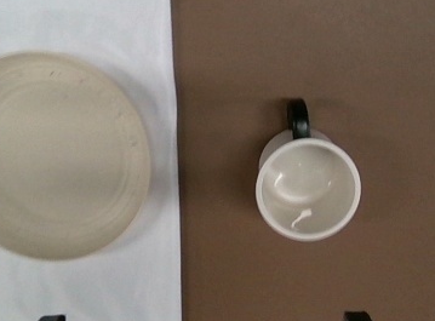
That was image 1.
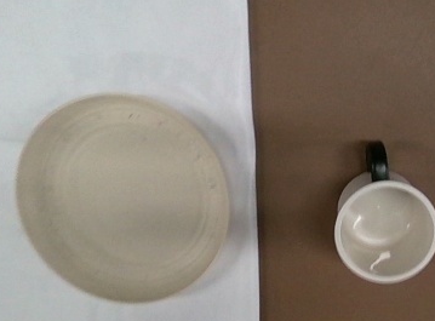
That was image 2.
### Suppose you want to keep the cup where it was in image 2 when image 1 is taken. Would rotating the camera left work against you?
no

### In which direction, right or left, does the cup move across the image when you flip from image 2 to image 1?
left

